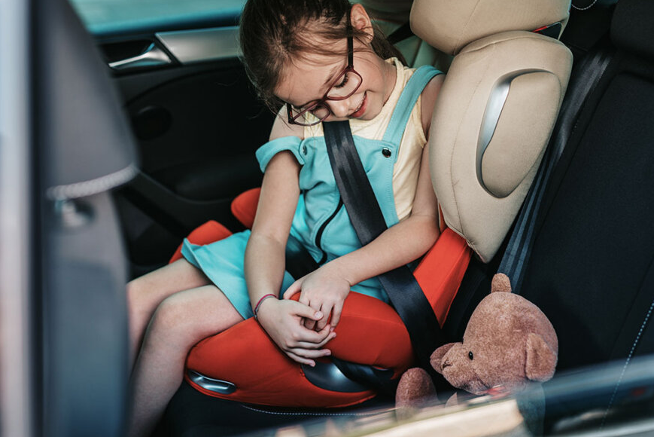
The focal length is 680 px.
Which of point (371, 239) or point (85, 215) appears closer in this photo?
point (85, 215)

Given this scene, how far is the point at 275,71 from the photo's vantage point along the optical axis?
1.13 meters

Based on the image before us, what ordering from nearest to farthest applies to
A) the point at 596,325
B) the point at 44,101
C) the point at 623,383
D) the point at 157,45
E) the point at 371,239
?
1. the point at 44,101
2. the point at 623,383
3. the point at 596,325
4. the point at 371,239
5. the point at 157,45

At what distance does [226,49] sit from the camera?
2.02 meters

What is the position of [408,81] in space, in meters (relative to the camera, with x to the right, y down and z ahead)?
(0.15, -0.26, 1.28)

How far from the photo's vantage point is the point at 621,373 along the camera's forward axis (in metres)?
0.91

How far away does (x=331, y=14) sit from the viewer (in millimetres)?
1141

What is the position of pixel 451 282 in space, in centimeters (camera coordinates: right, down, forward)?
(22, 11, 120)

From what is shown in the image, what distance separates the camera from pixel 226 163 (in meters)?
2.00

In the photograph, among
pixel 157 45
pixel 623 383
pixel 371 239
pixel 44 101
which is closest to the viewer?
pixel 44 101

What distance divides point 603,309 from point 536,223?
0.69 ft

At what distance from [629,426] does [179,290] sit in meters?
0.83

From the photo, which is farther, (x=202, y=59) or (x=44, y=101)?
(x=202, y=59)

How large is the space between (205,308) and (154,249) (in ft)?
2.45

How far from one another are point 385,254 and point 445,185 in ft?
0.58

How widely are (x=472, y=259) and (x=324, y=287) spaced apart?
12.1 inches

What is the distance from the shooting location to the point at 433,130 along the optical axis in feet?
3.58

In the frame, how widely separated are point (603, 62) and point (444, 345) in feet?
1.83

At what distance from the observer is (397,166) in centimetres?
127

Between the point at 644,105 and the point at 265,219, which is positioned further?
the point at 265,219

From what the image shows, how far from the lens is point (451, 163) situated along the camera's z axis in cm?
107

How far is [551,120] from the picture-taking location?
109 centimetres

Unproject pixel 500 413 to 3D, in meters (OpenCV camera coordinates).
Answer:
(0.20, 0.22, 0.77)
